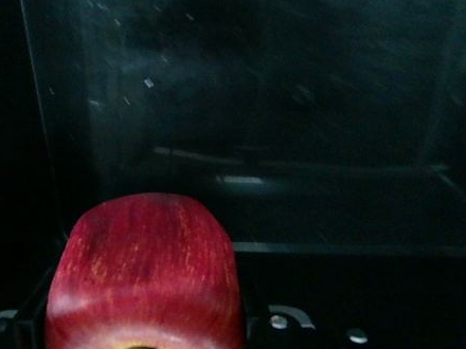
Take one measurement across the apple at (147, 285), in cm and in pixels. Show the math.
Actual size ≈ 5.7 cm
Edge pixels: (52, 285), (237, 285)
Size in pixels = 237 - 52 = 185 px
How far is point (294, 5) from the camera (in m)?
0.205
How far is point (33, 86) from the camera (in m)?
0.231
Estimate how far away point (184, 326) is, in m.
0.113
